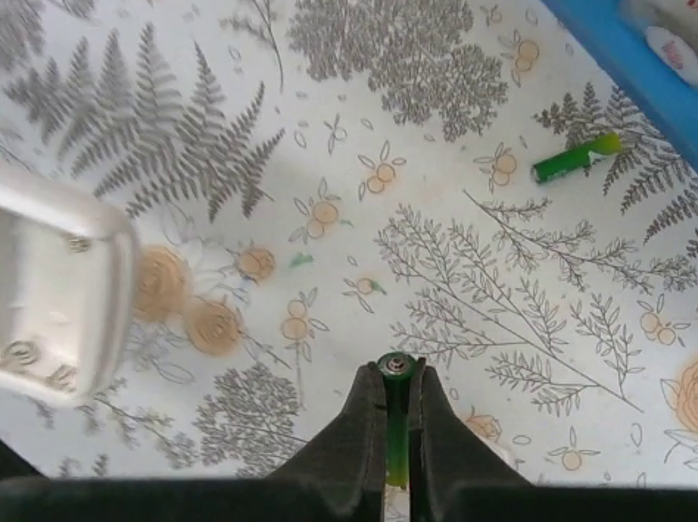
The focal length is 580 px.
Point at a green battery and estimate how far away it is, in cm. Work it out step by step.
Position in the image: (604, 146)
Endpoints: (534, 177), (619, 140)
Apparent span = √((619 − 534)² + (177 − 140)²) = 93 px
Physical span ≈ 4.5 cm
Depth = focal length × physical span ÷ apparent span = 580 × 4.5 ÷ 93 = 28.1 cm
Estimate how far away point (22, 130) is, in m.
0.311
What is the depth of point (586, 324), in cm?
28.3
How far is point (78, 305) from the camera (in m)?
0.126
